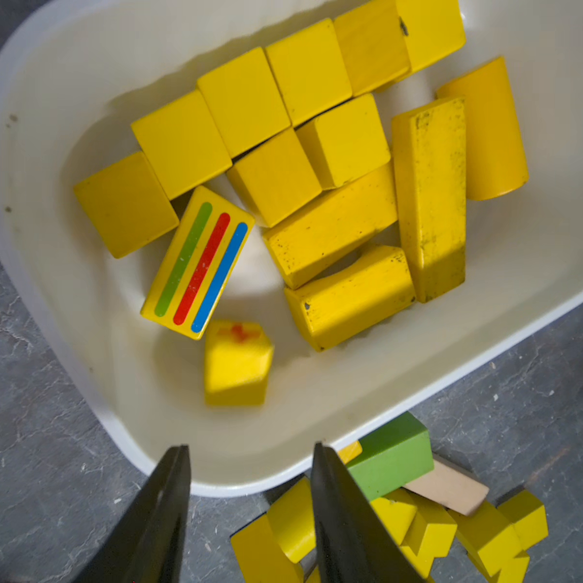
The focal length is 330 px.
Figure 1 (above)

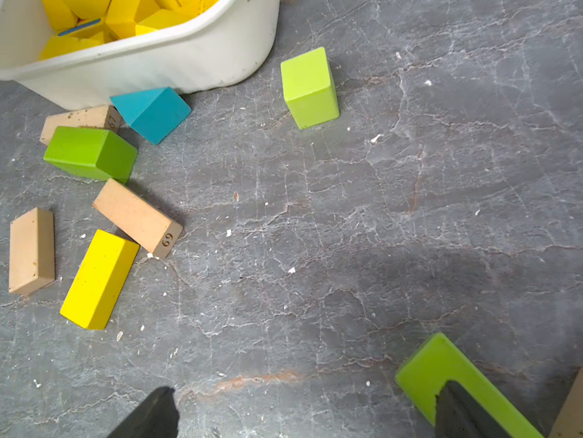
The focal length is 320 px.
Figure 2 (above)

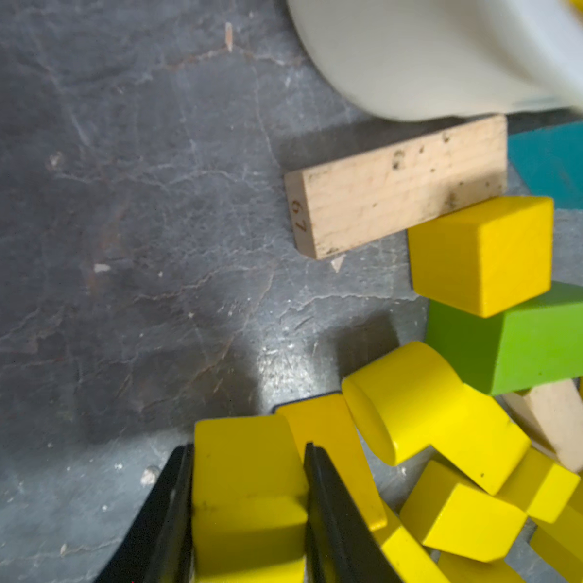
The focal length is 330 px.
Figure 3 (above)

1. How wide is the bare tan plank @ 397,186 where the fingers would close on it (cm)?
Approximately 2.4 cm
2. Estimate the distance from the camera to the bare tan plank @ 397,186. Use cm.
Approximately 9.9 cm
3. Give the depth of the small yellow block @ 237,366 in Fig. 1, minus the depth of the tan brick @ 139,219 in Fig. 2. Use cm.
-8.2 cm
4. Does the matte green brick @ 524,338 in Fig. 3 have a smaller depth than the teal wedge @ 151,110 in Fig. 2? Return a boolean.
True
